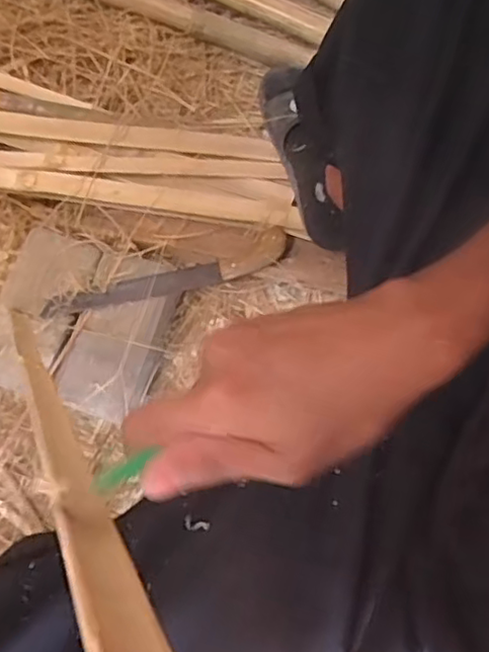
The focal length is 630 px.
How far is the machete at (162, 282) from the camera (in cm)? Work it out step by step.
Endpoints: (41, 316), (287, 239)
Actual size ~ 33.4 cm
Size in pixels = sqrt((287 - 41)**2 + (316 - 239)**2) = 258 px
Depth = focal length * actual size / size in pixels = 630 * 33.4 / 258 = 81.6 cm
